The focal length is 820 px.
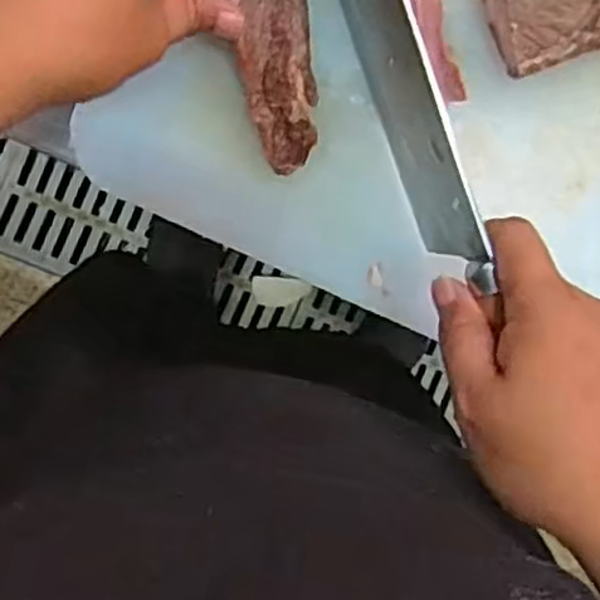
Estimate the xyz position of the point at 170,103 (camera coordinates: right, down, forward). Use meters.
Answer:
(-0.067, -0.102, 0.427)

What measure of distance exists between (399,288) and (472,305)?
0.096 meters

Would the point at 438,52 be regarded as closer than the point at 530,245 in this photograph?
No

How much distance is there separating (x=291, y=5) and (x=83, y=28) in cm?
12.9

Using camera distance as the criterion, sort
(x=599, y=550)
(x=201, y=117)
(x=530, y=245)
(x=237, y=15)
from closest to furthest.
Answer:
(x=599, y=550), (x=530, y=245), (x=237, y=15), (x=201, y=117)

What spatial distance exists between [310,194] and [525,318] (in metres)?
0.156

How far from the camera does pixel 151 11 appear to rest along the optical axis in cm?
34.3

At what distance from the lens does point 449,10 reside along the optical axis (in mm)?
430

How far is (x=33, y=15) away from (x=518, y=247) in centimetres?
21.5

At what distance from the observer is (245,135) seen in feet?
1.424

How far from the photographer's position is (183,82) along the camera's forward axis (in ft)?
1.390

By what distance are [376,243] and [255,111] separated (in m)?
0.097

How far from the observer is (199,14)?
14.73 inches

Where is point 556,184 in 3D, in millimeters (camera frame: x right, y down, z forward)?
(145, -65, 452)

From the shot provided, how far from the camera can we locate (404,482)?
1.039 ft

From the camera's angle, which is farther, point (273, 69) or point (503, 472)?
point (273, 69)

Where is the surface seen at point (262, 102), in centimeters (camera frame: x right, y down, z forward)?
(-1.9, -10.1, 41.6)

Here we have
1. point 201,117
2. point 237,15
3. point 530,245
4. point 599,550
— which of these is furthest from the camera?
point 201,117

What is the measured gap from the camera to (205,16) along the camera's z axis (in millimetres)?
378

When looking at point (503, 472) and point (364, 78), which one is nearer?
point (503, 472)

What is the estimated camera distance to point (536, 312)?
0.327 m

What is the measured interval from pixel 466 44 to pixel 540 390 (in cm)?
20.9

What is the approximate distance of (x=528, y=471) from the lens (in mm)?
322
